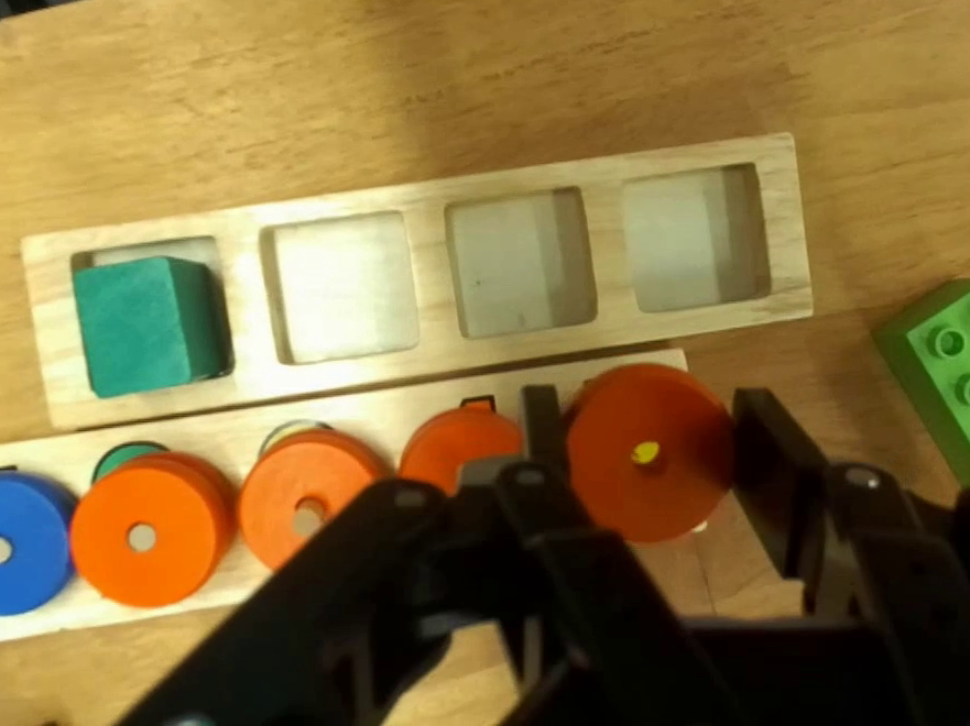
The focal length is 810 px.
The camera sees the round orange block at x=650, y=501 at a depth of 0.15 m.
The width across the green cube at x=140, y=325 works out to 0.03 m.
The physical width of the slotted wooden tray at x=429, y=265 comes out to 0.05 m.
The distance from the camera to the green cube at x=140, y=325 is 0.19 m.
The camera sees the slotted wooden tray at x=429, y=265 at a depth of 0.22 m.
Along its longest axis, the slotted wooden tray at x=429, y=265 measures 0.21 m.
